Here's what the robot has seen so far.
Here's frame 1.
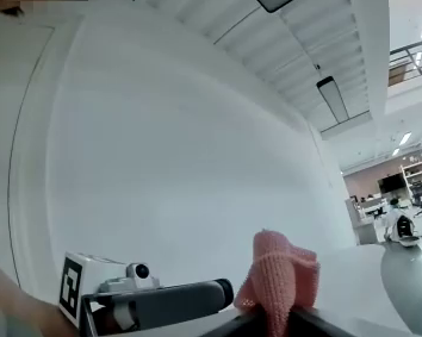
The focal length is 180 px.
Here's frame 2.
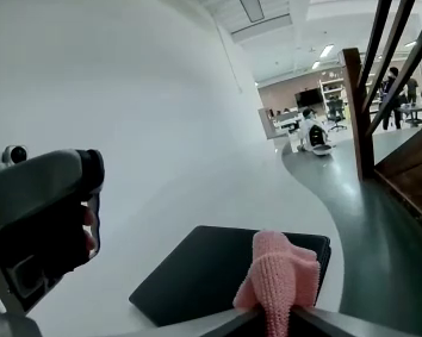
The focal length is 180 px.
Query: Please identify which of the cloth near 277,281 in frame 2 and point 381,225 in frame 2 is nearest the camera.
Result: cloth near 277,281 in frame 2
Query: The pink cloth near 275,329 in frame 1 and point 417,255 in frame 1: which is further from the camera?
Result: point 417,255 in frame 1
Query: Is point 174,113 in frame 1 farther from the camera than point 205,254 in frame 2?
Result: yes
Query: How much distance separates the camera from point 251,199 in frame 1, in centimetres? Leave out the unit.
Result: 95.8
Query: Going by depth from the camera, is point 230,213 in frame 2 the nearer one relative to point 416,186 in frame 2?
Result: yes
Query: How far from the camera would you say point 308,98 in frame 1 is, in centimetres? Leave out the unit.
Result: 224.6
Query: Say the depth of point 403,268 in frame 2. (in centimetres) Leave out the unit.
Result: 46.9
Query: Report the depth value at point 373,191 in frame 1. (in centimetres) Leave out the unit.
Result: 430.5
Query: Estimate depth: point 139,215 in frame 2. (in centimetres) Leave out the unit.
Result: 66.1
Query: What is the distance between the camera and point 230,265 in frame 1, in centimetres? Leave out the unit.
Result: 68.0
